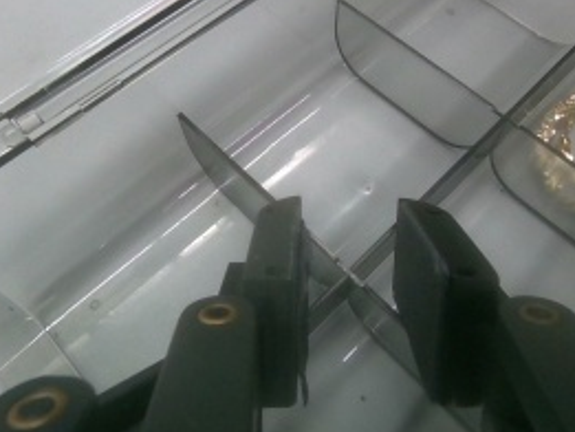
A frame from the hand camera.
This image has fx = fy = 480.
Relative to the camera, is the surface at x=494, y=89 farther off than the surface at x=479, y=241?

yes

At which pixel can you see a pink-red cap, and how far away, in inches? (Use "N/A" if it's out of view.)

N/A

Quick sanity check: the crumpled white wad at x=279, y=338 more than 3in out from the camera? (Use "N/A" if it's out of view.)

N/A

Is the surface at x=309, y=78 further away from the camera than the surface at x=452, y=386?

yes

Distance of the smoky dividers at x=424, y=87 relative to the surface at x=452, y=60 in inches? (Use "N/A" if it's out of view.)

1.3

